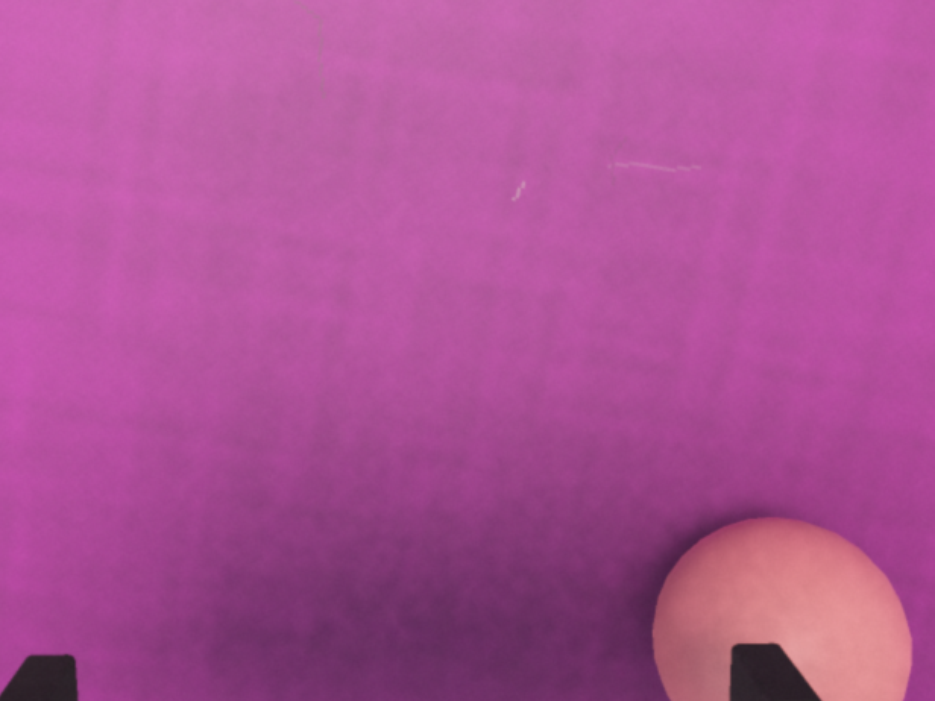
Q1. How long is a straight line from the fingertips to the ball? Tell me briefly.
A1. 6.5 centimetres, roughly.

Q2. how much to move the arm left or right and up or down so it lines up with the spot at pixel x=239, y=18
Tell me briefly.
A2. Roughly 2.9 centimetres left and 9.7 centimetres up.

